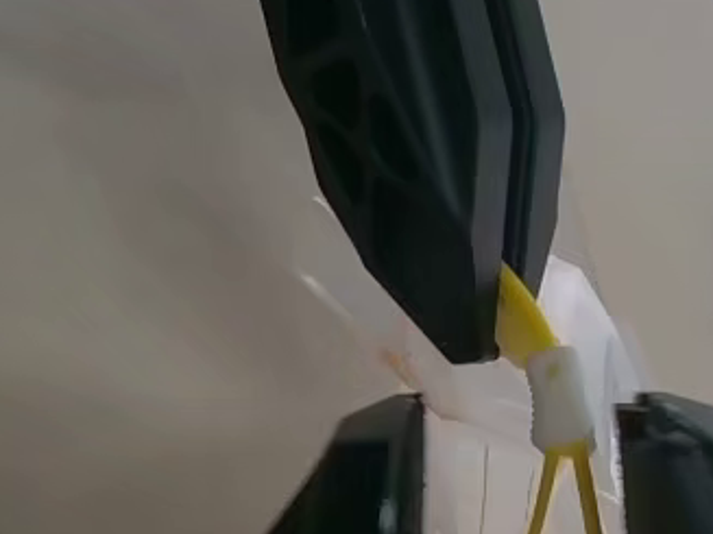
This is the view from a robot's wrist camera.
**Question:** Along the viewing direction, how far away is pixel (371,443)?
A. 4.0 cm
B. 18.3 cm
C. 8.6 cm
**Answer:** C

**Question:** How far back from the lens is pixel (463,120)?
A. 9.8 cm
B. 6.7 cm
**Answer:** A

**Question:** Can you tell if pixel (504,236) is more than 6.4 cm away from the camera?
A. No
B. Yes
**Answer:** B

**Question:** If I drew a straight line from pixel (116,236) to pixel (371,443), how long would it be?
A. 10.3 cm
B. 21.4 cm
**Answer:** A

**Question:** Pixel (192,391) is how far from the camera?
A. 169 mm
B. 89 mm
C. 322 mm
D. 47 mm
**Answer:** A

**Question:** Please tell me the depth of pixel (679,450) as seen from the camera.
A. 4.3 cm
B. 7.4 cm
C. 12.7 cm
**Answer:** B

